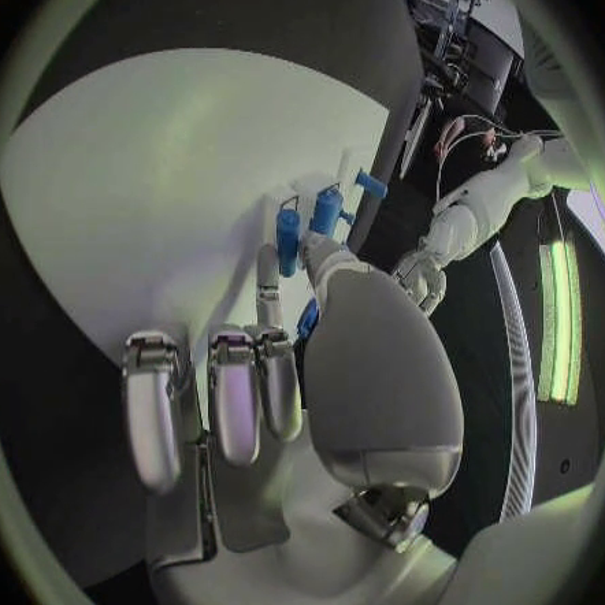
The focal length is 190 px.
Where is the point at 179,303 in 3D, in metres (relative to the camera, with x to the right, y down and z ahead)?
(-0.069, 0.000, 0.091)

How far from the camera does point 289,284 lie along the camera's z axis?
0.735 ft

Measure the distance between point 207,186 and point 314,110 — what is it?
0.293 ft

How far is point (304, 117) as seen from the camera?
0.101m

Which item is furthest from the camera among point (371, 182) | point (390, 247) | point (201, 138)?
point (390, 247)

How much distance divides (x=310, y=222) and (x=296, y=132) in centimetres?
6.0

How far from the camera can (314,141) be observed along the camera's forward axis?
124 mm

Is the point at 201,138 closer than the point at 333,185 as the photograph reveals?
Yes

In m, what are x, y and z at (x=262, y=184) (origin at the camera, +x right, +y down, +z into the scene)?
(-0.025, -0.059, 0.104)

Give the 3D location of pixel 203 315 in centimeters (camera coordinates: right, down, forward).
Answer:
(-6.7, 0.7, 11.3)

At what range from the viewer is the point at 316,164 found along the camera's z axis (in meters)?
0.143

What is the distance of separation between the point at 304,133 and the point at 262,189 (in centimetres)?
4.7

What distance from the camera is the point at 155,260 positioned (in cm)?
6.7

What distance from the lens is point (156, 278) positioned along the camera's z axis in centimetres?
7.1

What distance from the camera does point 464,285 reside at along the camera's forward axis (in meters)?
1.303

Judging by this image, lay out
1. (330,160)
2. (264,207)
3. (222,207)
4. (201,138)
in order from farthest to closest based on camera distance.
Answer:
(330,160) > (264,207) > (222,207) > (201,138)

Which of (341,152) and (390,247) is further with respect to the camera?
(390,247)

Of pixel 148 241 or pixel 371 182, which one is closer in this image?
pixel 148 241

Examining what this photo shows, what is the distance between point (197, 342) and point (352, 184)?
246 millimetres

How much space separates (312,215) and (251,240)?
0.054m

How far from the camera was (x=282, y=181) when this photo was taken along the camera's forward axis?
0.390ft

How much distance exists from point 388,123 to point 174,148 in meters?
0.363

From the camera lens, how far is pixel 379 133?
0.240 m
